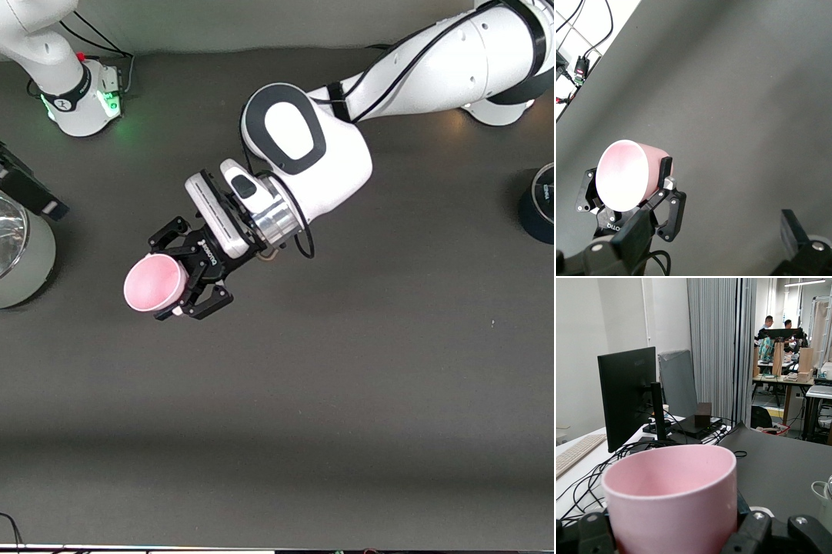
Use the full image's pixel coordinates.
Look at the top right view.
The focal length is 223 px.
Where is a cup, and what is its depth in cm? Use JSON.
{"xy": [626, 174], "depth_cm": 31.8}
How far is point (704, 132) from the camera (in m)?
0.679
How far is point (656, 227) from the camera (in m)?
0.301
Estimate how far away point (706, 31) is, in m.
0.606
